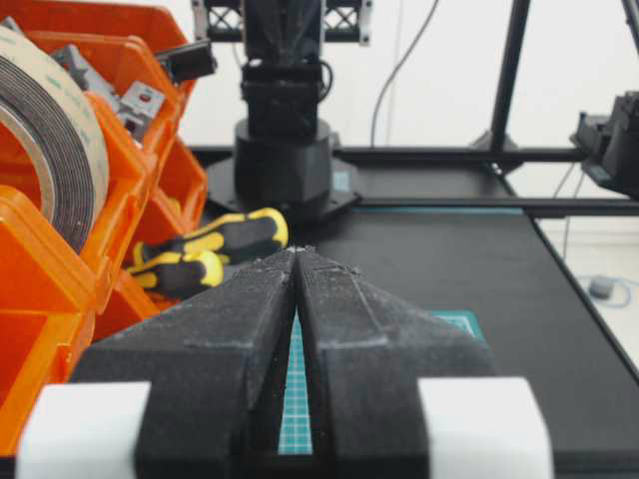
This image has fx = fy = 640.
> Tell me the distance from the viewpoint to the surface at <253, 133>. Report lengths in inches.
It's roughly 29.7 in from the lens.
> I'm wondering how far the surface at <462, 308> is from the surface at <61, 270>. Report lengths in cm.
Estimated: 48.5 cm.
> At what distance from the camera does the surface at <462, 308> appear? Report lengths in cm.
Roughly 62.9 cm.
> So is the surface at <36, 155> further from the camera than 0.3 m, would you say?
nope
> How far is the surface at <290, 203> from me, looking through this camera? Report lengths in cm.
75.9 cm.
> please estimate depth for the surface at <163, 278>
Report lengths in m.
0.366 m or so.
